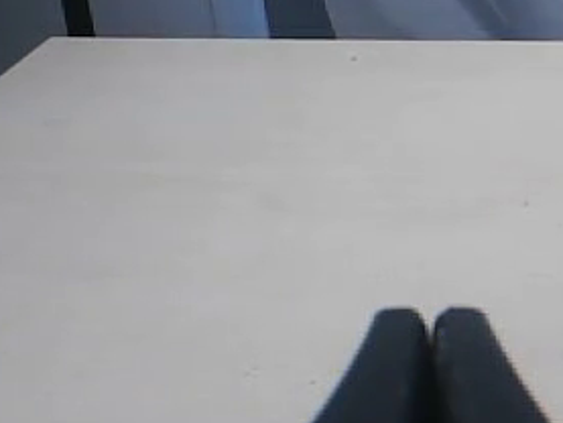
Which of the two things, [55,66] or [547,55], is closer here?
[547,55]

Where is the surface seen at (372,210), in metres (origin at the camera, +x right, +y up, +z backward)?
(0.047, 0.000, -0.524)

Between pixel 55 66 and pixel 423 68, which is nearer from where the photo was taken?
pixel 423 68

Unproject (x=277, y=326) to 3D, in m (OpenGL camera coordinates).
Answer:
(-0.001, -0.051, -0.457)

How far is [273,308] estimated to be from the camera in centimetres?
46.8

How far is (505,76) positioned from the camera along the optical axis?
63.8 cm

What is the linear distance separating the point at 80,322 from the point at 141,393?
0.064 m

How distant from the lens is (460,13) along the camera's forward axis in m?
0.960

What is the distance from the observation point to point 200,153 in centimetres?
60.3

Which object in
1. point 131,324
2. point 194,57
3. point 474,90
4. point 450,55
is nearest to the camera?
point 131,324

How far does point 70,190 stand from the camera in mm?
587

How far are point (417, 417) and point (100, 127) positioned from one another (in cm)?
57.8

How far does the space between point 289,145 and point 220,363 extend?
0.618 ft

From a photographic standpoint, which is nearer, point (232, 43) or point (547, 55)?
point (547, 55)

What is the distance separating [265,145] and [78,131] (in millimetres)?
126

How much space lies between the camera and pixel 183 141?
2.029ft

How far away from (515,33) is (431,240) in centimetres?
49.6

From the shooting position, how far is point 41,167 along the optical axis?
0.615 metres

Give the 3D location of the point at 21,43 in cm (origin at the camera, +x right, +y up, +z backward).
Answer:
(-32.2, 21.2, -130.0)

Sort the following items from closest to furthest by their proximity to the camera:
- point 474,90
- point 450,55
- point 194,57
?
1. point 474,90
2. point 450,55
3. point 194,57

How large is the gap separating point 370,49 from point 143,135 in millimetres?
174

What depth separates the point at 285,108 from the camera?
64.0cm

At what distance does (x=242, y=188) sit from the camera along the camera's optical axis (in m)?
0.563
